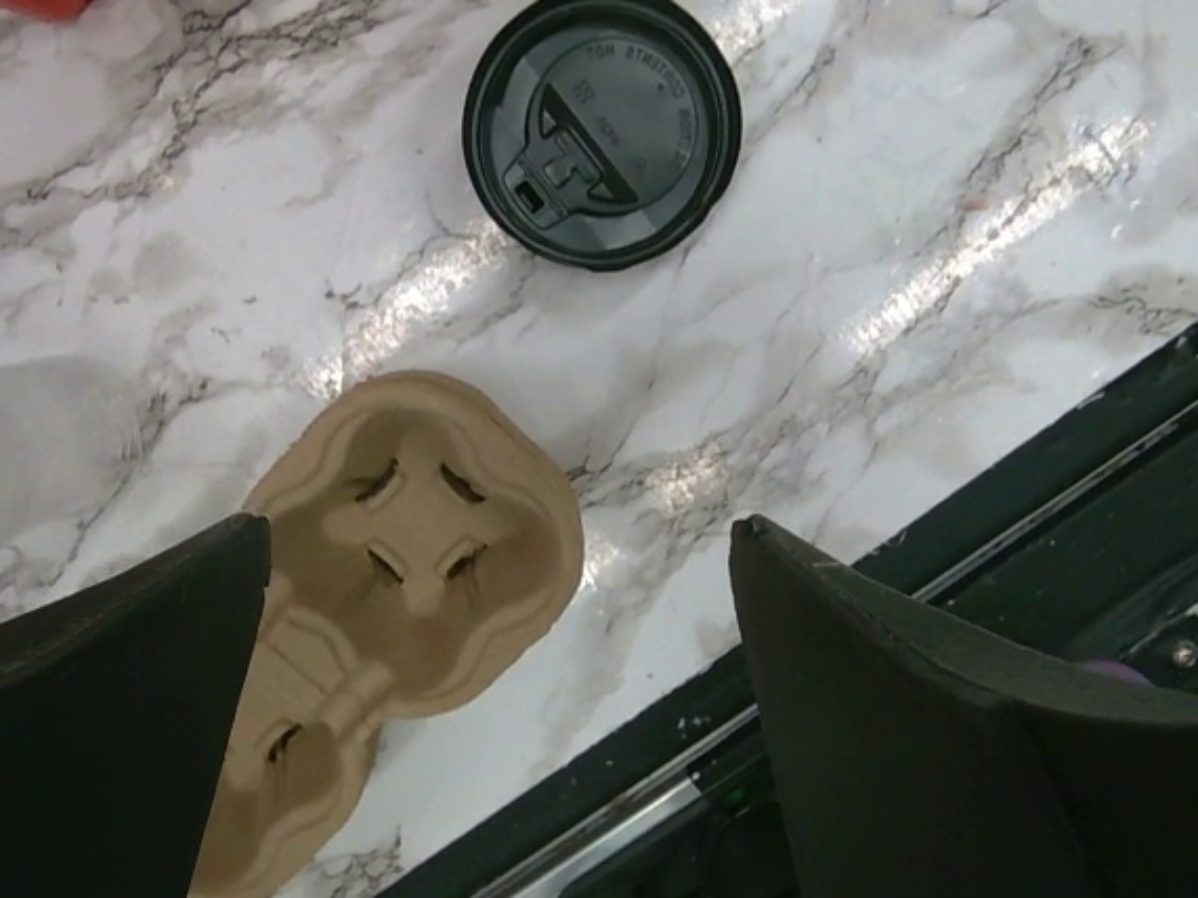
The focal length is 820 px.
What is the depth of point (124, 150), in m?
0.327
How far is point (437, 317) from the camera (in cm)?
33.2
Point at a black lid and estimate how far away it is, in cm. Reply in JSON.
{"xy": [603, 103], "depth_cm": 28.3}
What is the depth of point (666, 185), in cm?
28.7
